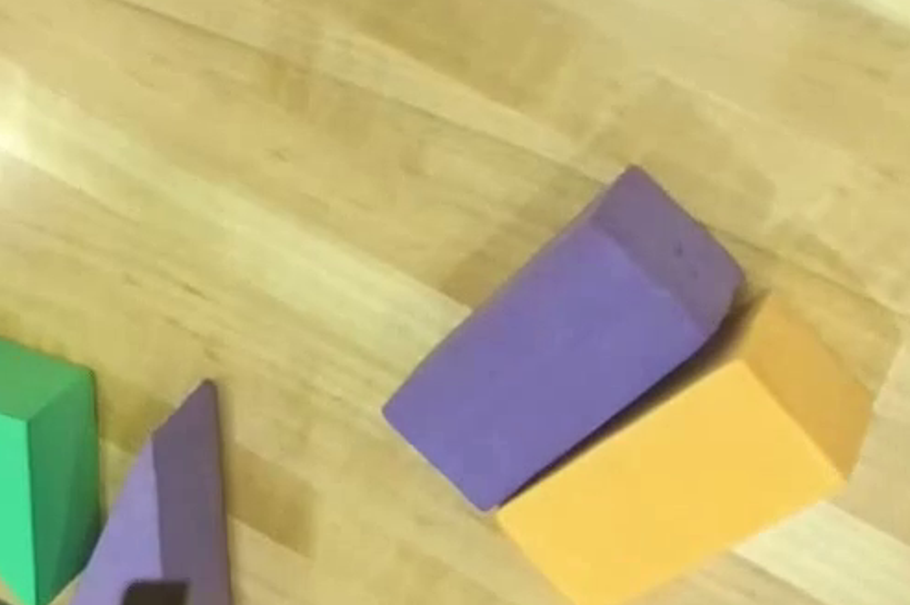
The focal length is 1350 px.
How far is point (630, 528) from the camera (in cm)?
31.3
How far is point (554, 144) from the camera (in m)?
0.316
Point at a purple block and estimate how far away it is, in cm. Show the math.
Location: (615, 301)
Endpoints: (438, 469), (700, 225)
Size in the image = sqrt((700 - 438)**2 + (469 - 225)**2) = 358 px
True size ~ 8.1 cm
Depth = focal length * true size / size in the image = 1350 * 8.1 / 358 = 30.5 cm
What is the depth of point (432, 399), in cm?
31.7
